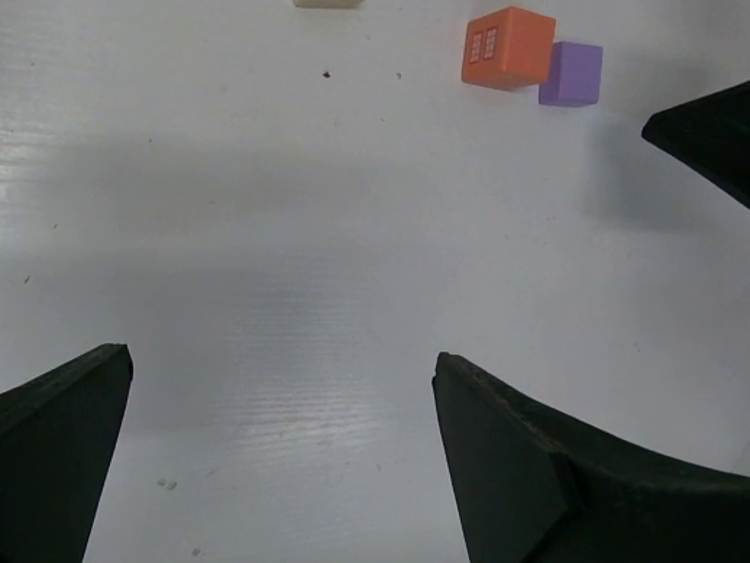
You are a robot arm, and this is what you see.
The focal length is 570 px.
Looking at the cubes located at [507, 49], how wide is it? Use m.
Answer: 0.042 m
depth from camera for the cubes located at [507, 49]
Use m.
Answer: 0.260 m
